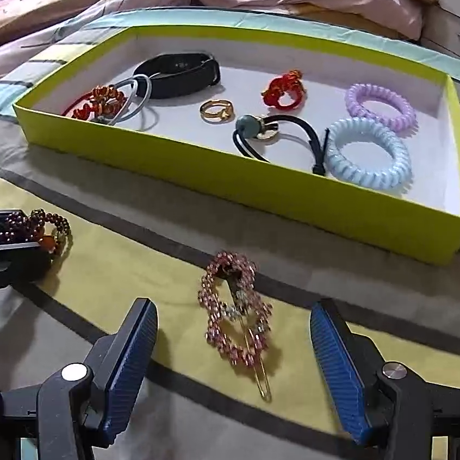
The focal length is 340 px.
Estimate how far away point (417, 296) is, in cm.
12.5
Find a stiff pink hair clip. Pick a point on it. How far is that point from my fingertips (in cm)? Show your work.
Where the fingertips would meet: pixel (234, 314), depth: about 12.9 cm
Stiff pink hair clip: pixel (237, 320), depth: about 12.7 cm
Forward = object depth - fingertip depth = 12.7 - 12.9 = -0.2 cm
Right of the fingertips: about 0.1 cm
Down from the fingertips: about 0.2 cm
Total distance = sqrt(forward^2 + right^2 + down^2) = sqrt((-0.2)^2 + 0.1^2 + 0.2^2) = 0.3 cm
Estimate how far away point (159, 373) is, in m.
0.12
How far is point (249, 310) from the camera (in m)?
0.13
